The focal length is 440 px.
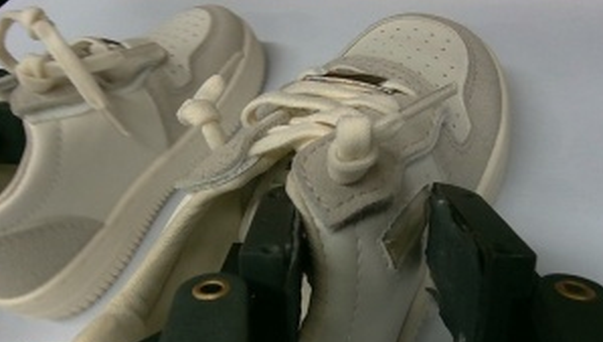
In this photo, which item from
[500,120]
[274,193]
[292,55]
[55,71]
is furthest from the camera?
[292,55]

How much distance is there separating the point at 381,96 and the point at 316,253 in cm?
4.6

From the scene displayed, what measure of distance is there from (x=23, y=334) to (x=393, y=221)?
0.588 feet

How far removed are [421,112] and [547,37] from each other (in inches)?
4.03

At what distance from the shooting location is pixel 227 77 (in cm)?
20.6

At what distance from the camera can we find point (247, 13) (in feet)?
0.896

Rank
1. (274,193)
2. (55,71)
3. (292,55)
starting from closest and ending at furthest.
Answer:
1. (274,193)
2. (55,71)
3. (292,55)

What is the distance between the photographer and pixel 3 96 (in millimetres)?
185

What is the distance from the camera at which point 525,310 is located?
66 millimetres

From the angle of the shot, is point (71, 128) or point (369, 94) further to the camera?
point (71, 128)

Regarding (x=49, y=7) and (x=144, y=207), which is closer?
(x=144, y=207)

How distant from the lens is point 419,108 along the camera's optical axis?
10.8 cm

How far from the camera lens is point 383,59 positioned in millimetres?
142

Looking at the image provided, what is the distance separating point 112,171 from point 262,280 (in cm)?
12.5

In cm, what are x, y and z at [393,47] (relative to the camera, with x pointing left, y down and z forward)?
(-3.2, -4.2, 15.1)

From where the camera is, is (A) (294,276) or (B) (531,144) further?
(B) (531,144)

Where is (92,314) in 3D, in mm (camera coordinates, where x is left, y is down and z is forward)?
(85, 59, 182)

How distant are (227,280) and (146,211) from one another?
0.416ft

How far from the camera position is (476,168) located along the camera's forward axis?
12.1cm

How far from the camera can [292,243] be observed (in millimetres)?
75

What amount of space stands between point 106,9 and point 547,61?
32.6cm

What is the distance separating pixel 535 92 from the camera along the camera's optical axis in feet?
0.528

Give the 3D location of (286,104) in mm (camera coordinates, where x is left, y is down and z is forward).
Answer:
(4, -18, 123)
